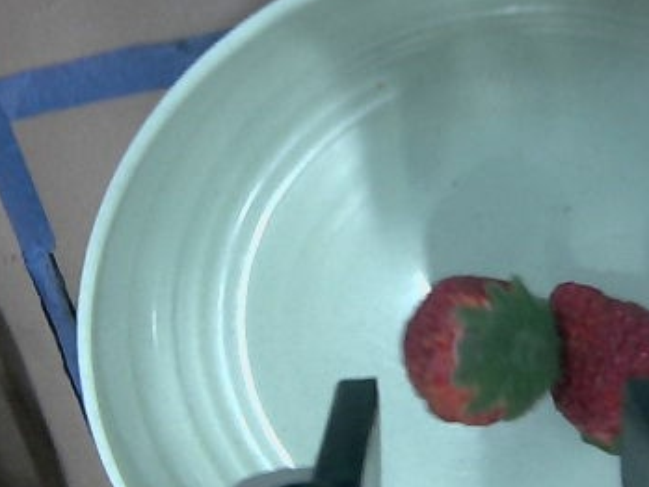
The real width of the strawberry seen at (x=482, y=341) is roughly 1.3 inches.
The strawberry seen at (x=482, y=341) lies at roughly 7.0 inches from the camera.
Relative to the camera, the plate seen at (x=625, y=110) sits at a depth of 7.0 inches.
